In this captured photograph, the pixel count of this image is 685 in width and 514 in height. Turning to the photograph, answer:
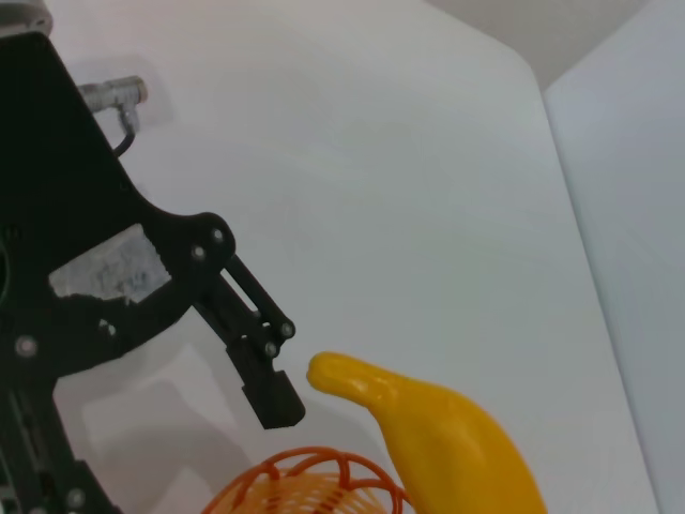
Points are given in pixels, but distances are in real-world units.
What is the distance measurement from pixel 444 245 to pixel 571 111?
24.3 centimetres

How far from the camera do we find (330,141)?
400 mm

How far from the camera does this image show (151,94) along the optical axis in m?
0.34

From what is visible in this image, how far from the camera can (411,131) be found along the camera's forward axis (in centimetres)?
45.2

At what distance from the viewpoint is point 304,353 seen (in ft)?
1.03

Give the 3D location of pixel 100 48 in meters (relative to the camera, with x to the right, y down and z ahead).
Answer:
(-0.129, -0.109, 0.339)

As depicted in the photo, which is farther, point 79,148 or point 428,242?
point 428,242

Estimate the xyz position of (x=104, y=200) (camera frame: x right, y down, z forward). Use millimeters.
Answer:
(-68, -16, 180)

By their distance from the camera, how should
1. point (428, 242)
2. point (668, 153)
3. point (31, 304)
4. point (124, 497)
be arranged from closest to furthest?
point (31, 304) < point (124, 497) < point (428, 242) < point (668, 153)

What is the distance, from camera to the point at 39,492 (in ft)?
0.51

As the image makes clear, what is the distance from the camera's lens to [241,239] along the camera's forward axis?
328 millimetres

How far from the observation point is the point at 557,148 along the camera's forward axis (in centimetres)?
57.1

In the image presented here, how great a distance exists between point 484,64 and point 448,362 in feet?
0.98

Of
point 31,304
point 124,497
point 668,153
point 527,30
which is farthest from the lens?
point 527,30

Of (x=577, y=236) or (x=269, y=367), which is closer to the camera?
(x=269, y=367)

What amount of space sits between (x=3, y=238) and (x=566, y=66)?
1.903 ft

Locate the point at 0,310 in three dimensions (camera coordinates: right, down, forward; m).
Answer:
(-0.084, 0.012, 0.158)

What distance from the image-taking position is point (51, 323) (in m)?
0.16

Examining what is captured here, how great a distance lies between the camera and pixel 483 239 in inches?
17.14

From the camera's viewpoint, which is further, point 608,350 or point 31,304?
point 608,350

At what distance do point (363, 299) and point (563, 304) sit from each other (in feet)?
0.55

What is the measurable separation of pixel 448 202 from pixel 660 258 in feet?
0.52

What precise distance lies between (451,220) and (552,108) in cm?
23.0
